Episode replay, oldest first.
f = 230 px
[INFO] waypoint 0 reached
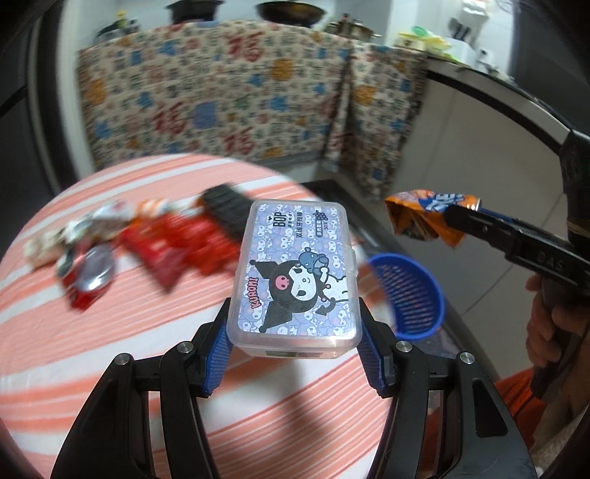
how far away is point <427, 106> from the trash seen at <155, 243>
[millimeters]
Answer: 775 mm.
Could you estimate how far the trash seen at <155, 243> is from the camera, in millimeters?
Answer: 204 mm.
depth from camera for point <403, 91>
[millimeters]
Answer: 546 mm.
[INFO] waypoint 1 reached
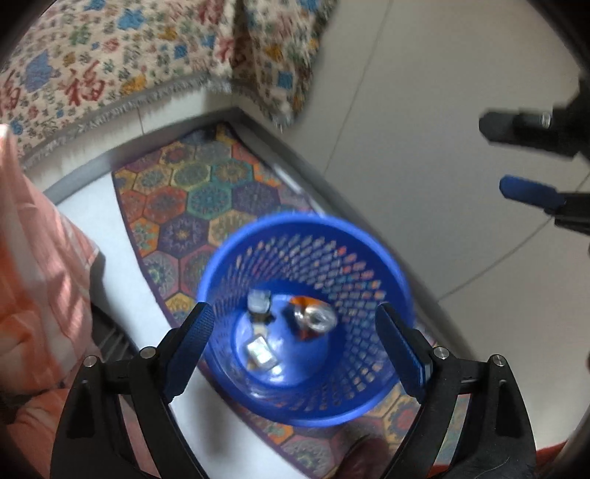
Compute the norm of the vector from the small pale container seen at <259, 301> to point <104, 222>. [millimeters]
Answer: 553 mm.
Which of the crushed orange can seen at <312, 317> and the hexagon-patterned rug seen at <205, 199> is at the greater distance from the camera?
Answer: The hexagon-patterned rug.
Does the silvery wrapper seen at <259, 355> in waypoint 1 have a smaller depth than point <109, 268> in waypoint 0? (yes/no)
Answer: No.
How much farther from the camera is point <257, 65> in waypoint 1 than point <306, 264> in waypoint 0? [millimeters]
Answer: 324 mm.
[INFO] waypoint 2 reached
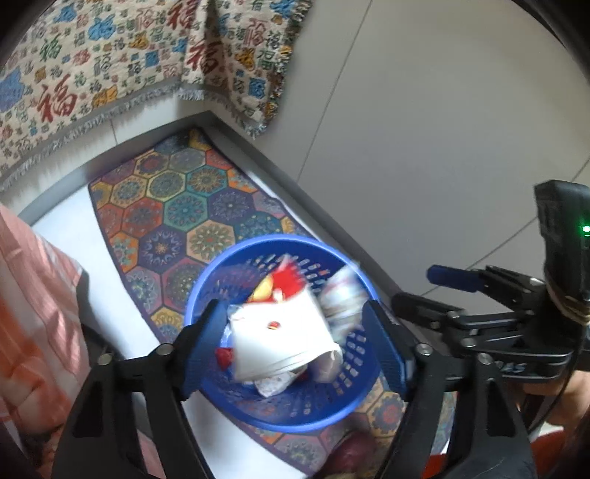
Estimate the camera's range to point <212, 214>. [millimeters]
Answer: 607 mm.
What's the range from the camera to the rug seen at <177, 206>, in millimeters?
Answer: 590 mm.
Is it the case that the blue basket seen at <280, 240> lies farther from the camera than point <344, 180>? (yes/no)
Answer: No.
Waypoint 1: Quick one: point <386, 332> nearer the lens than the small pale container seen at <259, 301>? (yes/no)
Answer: Yes.
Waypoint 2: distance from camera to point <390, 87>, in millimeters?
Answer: 281 mm.
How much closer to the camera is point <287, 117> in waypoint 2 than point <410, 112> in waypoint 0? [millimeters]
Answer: 104 mm.
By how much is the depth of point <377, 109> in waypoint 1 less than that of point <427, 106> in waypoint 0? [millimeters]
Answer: 172 mm.
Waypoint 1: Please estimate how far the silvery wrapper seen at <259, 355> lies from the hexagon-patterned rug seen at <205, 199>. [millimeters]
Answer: 446 mm.
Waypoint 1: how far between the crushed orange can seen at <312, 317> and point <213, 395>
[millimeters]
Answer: 270 mm.
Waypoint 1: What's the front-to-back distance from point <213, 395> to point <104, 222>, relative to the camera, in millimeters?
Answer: 140 mm.
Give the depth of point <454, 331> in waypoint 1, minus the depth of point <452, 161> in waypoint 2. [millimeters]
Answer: 149 mm.
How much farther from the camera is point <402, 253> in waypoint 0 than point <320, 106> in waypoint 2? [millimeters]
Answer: 439 mm.
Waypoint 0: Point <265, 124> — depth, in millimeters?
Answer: 735 mm.
